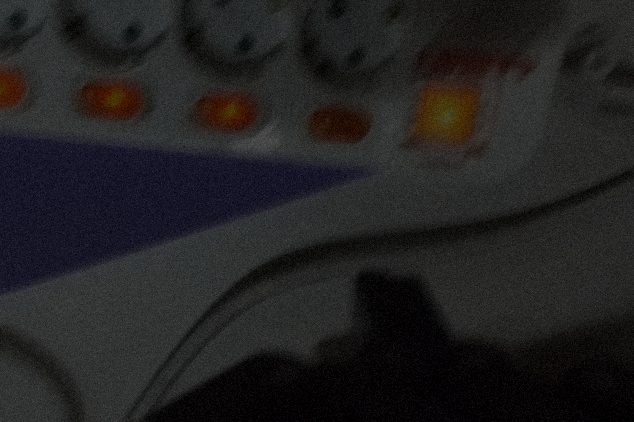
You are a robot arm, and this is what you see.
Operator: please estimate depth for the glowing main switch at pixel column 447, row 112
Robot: Around 273 mm.
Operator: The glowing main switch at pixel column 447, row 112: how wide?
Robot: The glowing main switch at pixel column 447, row 112: about 21 mm.
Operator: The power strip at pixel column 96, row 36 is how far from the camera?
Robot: It's 278 mm away.
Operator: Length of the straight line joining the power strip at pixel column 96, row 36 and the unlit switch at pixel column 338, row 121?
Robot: It's about 95 mm.
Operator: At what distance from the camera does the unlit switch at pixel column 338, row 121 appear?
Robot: The depth is 278 mm.
